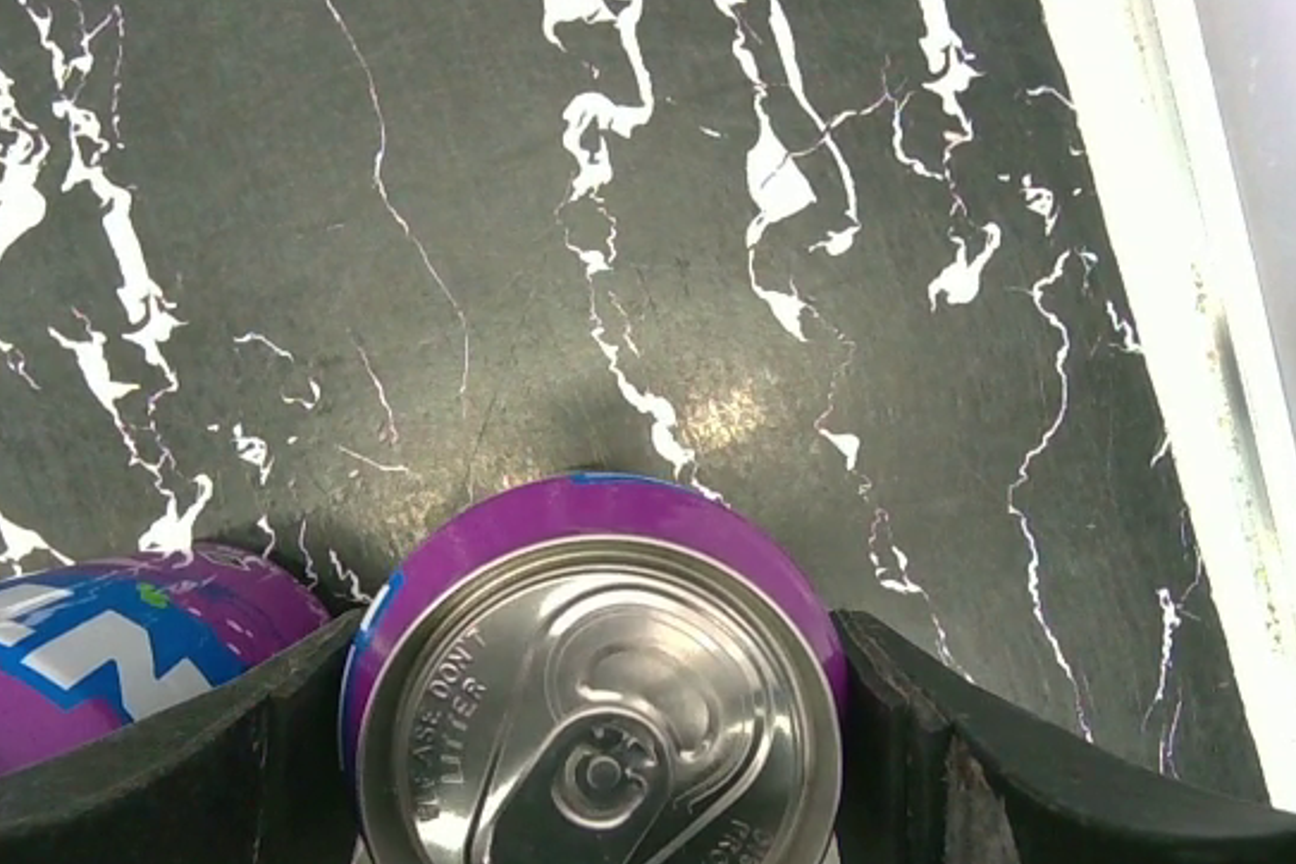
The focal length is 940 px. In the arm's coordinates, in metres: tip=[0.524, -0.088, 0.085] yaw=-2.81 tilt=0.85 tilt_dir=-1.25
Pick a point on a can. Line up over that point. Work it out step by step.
Can: pixel (595, 679)
Where the gripper would land: (607, 627)
Gap right in the image ~ 0.000 m
Gap up in the image ~ -0.001 m
Image right, in the arm's axes = (cos(yaw), sin(yaw)) = (cos(-2.81), sin(-2.81)) = (-0.946, -0.326)
Image up, in the arm's axes = (-sin(yaw), cos(yaw)) = (0.326, -0.946)
Move = gap right * image right + gap up * image up = 0.000 * (-0.946, -0.326) + (-0.001) * (0.326, -0.946) = (0.000, 0.001) m
New position = tip + move = (0.524, -0.088) + (0.000, 0.001) = (0.524, -0.087) m
Length of the move = sqrt(0.000**2 + 0.001**2) = 0.001 m
Lined up before the move (within 0.02 m)? 0.001 < 0.02, so yes
